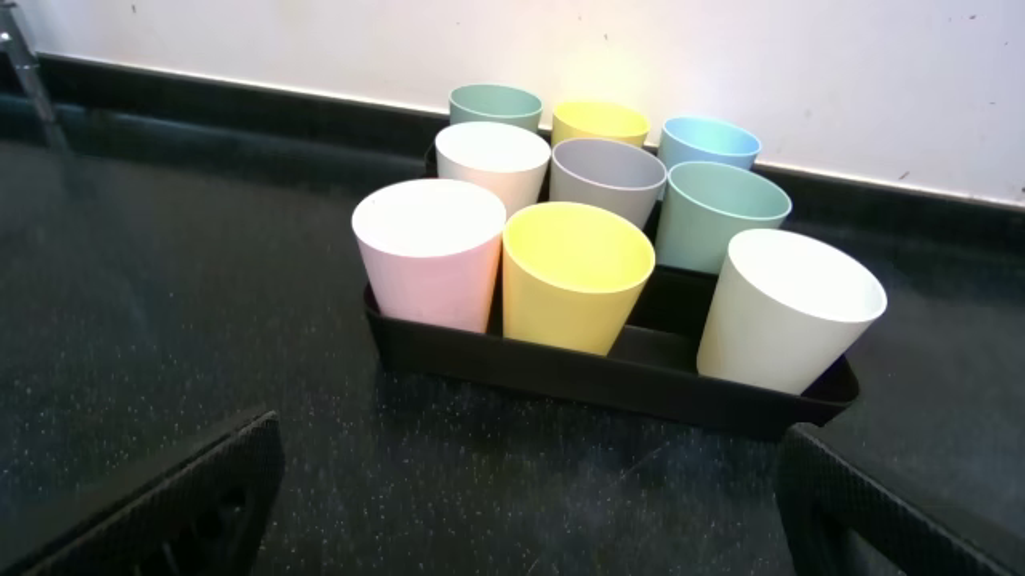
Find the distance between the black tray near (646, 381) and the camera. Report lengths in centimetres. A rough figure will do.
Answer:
26 centimetres
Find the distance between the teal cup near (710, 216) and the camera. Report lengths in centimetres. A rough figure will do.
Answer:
30 centimetres
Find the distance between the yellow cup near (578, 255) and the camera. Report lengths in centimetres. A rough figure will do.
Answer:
30 centimetres
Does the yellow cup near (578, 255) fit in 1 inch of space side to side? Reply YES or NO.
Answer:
NO
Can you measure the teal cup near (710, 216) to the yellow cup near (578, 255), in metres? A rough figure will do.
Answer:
0.08 metres
